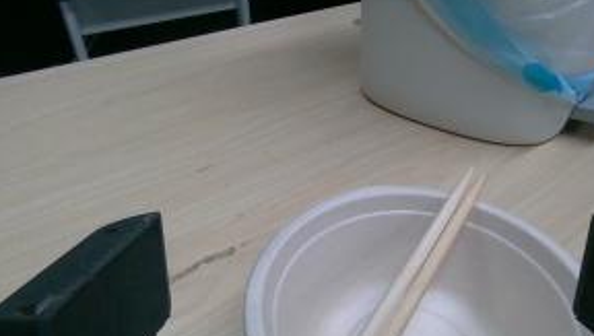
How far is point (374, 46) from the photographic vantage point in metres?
0.351

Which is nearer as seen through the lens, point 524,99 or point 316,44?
point 524,99

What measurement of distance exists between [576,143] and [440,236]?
0.730 ft

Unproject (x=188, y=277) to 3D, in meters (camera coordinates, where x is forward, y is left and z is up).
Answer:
(0.231, 0.055, -0.056)

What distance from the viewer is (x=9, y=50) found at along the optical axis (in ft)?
6.238

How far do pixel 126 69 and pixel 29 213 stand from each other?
22.7 centimetres

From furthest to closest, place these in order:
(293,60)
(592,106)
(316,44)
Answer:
(316,44) → (293,60) → (592,106)

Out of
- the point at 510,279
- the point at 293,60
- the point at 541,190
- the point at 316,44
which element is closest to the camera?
the point at 510,279

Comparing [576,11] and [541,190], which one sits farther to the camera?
[541,190]

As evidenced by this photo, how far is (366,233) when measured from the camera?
20.9 centimetres

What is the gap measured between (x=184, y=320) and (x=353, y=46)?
1.265 ft

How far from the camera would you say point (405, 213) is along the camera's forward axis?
210 millimetres

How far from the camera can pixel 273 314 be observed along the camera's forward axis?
16.4cm

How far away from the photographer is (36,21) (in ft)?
6.288

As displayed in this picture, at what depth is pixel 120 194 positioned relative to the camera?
0.292m

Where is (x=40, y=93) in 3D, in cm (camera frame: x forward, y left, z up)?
(42.3, 22.8, 6.5)

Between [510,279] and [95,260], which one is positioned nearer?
[95,260]

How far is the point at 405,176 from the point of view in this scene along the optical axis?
0.984 feet

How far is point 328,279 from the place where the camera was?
20.1 cm

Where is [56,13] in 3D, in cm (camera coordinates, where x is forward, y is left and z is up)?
(191.3, 95.6, 61.5)

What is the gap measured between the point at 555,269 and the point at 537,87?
0.158m

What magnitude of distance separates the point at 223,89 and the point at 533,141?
0.266 meters

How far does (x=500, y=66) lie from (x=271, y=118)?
177 millimetres
